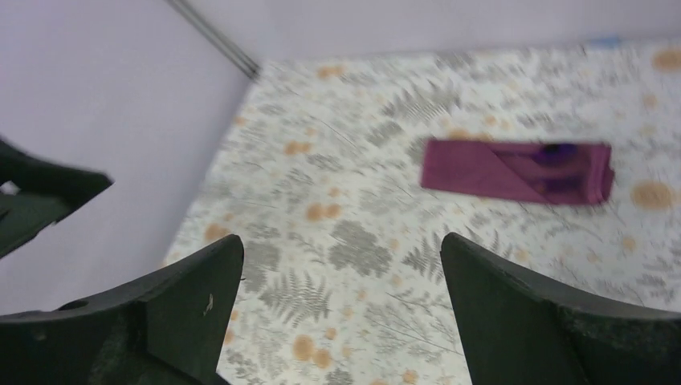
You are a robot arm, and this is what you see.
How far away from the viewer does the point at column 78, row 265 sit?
About 0.738 m

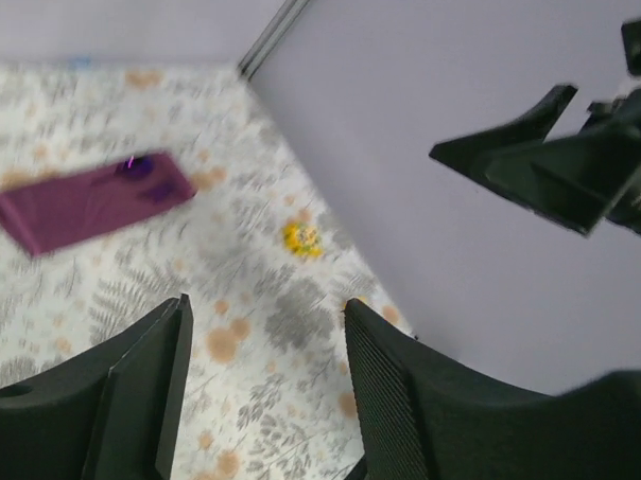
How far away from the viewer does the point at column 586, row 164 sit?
About 0.293 m

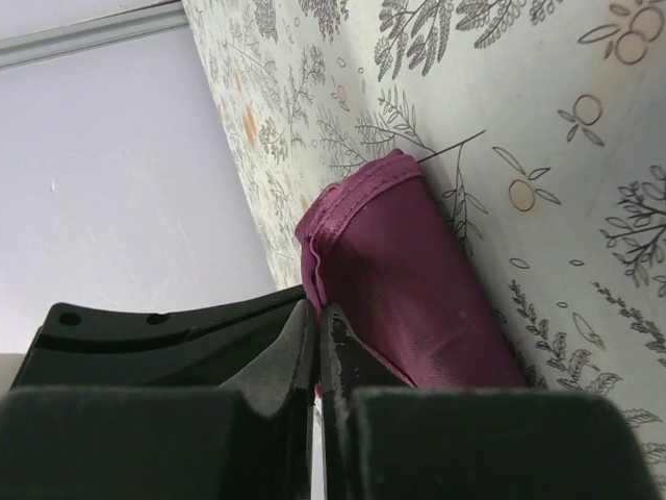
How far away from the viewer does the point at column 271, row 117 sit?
About 0.339 m

